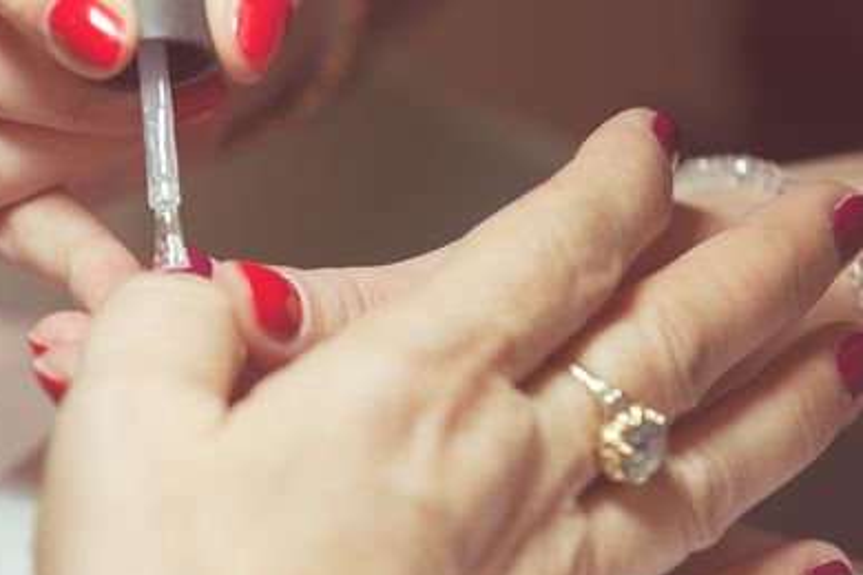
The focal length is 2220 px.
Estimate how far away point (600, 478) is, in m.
0.34
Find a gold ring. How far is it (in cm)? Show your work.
Pixel: (627, 432)
Edges: (576, 363), (651, 476)
Size in pixels = sqrt((651 - 576)**2 + (476 - 363)**2) = 136 px
Actual size ~ 2.0 cm
Distance from the camera = focal length * actual size / size in pixels = 2220 * 2.0 / 136 = 32.6 cm
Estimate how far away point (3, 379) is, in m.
0.48
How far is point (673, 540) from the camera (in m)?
0.34
